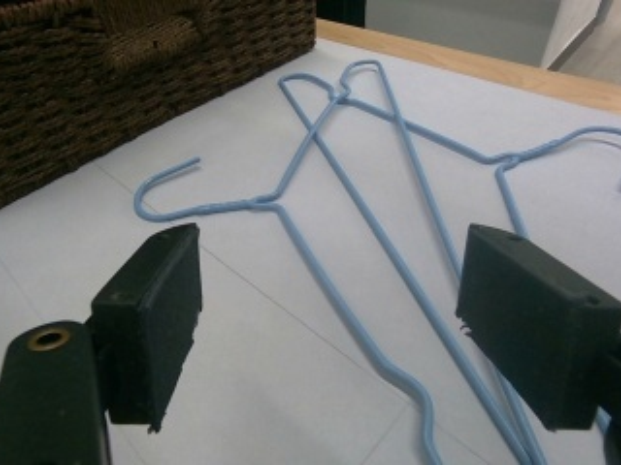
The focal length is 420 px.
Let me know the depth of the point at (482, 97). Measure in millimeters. 365 mm.
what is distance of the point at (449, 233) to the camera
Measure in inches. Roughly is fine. 10 in.
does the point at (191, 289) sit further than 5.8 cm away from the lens Yes.
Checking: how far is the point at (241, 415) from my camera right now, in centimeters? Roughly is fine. 18 cm.
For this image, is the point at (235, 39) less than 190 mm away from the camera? No.
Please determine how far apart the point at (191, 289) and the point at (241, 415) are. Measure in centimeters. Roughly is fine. 11 cm.
